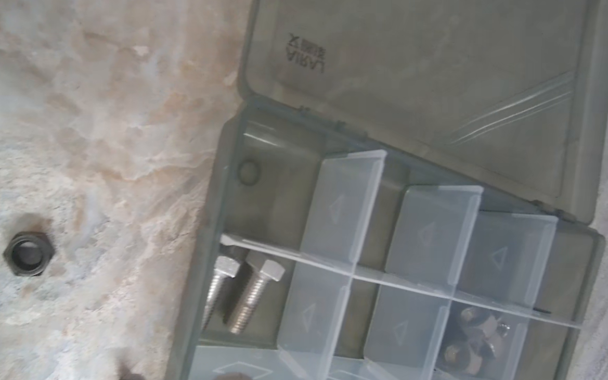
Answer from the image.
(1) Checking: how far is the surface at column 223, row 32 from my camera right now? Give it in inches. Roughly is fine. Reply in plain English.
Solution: In this image, the depth of the surface at column 223, row 32 is roughly 8 inches.
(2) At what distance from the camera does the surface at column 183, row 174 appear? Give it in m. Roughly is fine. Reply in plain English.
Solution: Along the camera's viewing axis, the surface at column 183, row 174 is 0.20 meters out.
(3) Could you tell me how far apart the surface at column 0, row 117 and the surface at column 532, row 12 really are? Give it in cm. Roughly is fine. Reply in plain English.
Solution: The distance of the surface at column 0, row 117 from the surface at column 532, row 12 is about 39 centimeters.
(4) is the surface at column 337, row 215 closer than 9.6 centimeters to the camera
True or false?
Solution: False
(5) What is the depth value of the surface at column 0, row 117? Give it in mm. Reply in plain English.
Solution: The surface at column 0, row 117 sits 152 millimeters from the camera.
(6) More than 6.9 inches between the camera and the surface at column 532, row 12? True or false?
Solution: True
